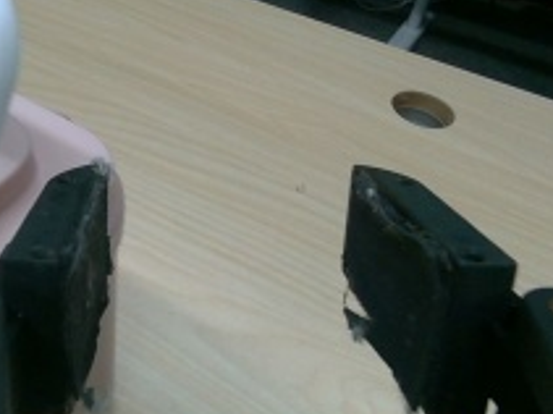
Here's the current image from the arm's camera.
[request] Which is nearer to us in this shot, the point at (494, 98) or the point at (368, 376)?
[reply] the point at (368, 376)
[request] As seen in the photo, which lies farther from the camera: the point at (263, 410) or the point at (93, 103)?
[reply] the point at (93, 103)
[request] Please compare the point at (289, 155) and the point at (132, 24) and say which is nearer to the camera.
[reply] the point at (289, 155)
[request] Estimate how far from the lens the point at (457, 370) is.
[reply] about 8.0 cm
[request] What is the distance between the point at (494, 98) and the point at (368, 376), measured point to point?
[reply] about 30.5 cm
